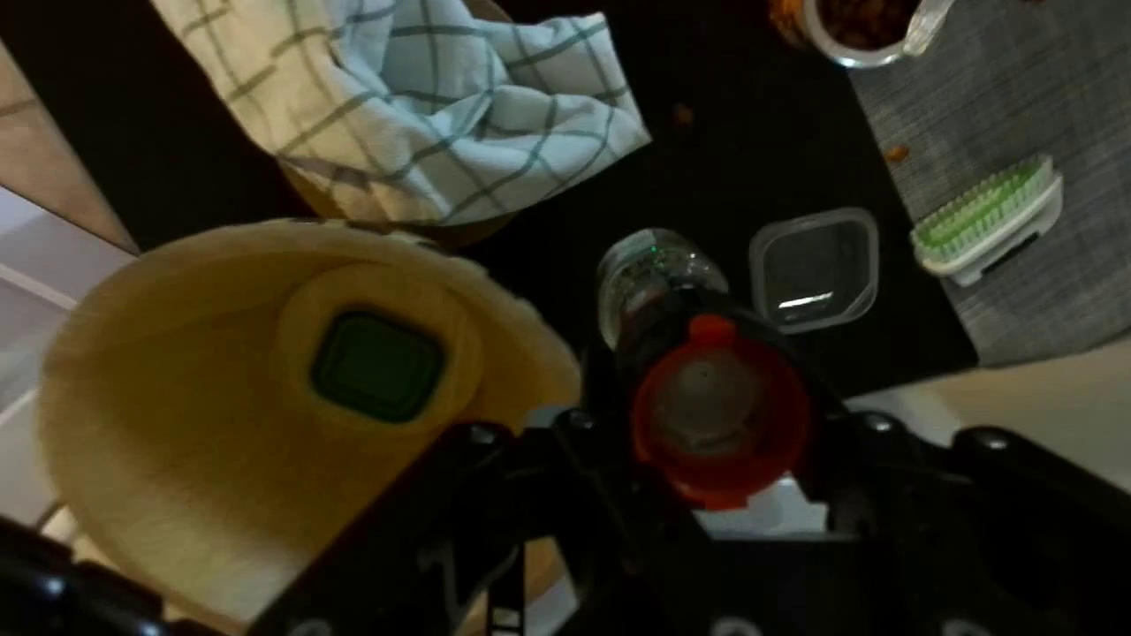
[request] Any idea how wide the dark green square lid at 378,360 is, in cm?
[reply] Approx. 8.9 cm
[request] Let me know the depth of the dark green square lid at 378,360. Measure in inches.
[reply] Approx. 19.3 in
